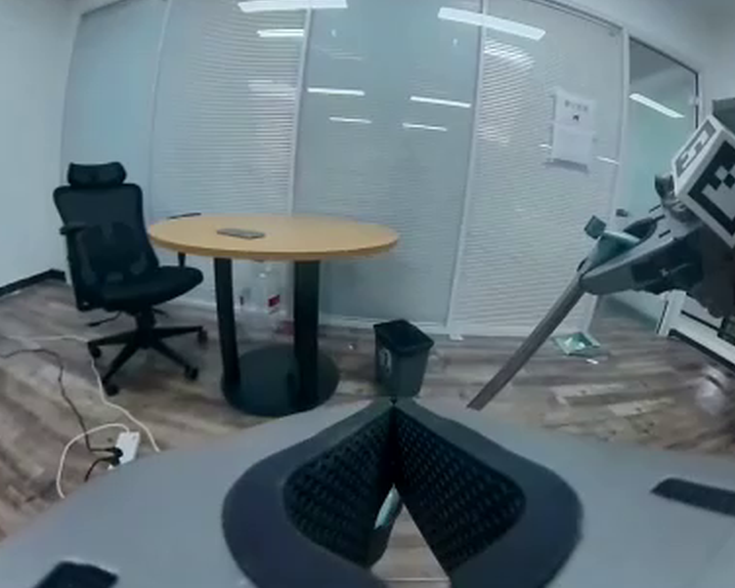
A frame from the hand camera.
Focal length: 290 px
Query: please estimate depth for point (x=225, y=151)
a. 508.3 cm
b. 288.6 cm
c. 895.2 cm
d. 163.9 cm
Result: d
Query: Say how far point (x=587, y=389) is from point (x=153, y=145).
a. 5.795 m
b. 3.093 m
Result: b
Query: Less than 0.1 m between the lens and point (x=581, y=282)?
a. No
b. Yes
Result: a
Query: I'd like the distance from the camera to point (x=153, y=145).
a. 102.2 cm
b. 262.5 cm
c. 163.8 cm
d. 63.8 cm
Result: c
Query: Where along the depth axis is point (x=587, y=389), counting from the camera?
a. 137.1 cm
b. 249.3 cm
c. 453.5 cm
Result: a
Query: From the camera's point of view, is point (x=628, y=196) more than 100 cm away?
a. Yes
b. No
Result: a
